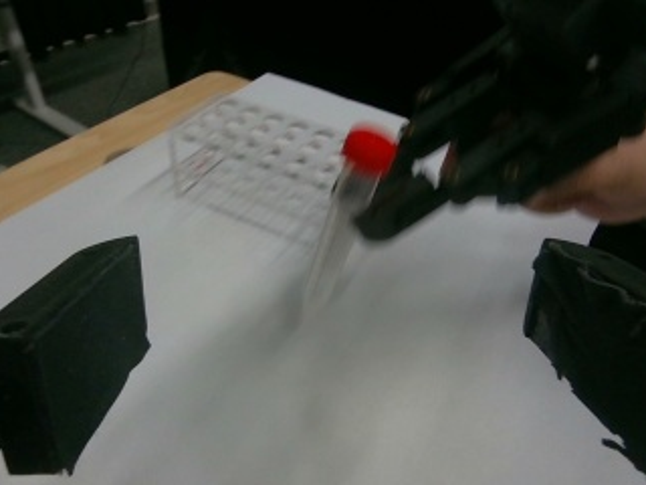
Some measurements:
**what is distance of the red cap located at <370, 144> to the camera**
I'd estimate 0.178 m.

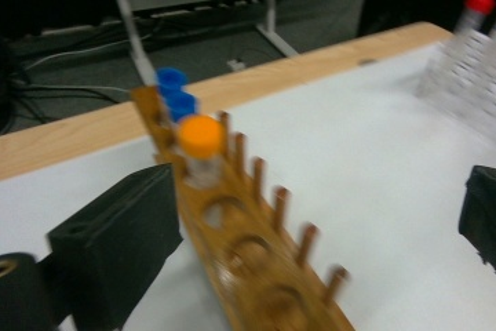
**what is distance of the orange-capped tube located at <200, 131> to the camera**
I'd estimate 0.146 m.

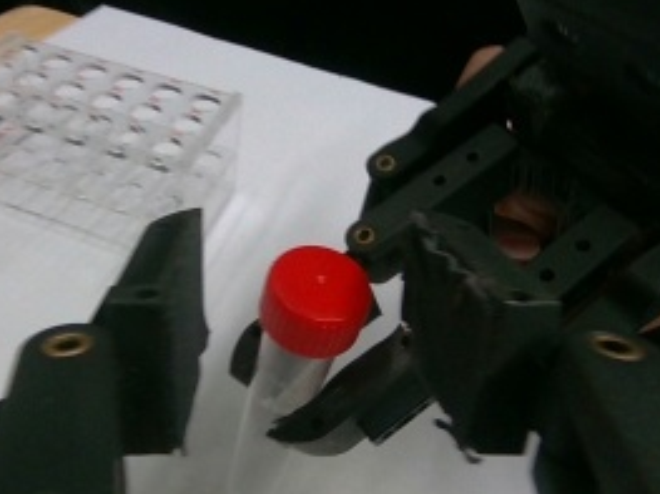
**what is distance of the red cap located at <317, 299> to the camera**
I'd estimate 0.107 m.

